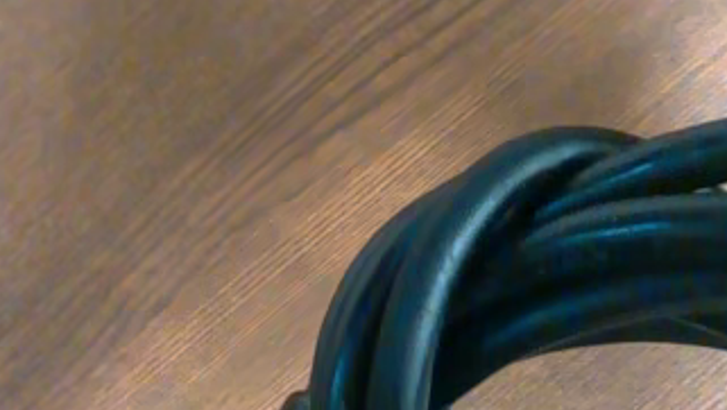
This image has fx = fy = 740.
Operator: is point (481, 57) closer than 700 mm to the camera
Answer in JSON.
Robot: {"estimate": true}
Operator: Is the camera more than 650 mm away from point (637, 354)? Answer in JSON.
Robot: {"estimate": false}
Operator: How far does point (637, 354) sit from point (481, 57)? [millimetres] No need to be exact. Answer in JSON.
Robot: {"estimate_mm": 132}
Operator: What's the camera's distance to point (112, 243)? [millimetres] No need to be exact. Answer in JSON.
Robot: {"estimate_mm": 310}
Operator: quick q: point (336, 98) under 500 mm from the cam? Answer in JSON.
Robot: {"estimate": true}
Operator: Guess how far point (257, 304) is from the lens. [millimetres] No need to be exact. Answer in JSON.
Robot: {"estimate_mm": 300}
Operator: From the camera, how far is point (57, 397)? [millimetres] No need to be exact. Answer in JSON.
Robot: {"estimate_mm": 306}
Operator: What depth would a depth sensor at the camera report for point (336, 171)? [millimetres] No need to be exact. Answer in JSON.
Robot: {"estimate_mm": 302}
